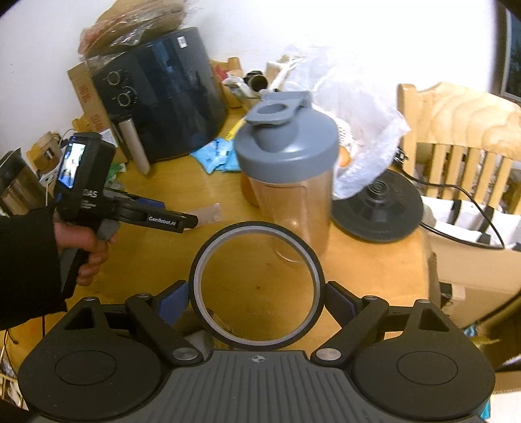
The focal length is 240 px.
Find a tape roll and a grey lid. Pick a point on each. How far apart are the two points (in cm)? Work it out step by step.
Tape roll: pixel (243, 228), depth ≈ 15.3 cm
Grey lid: pixel (286, 141), depth ≈ 16.9 cm
Offset in the image plane ≈ 6.9 cm
Depth offset = 16.9 − 15.3 = 1.6 cm
Distance = √(offset in the image plane² + depth offset²) = √(6.9² + 1.6²) = 7.1 cm
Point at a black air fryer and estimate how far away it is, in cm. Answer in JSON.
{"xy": [160, 90], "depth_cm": 41.8}
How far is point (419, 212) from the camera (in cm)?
29.7
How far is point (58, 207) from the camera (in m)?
0.209
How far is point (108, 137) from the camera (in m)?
0.532
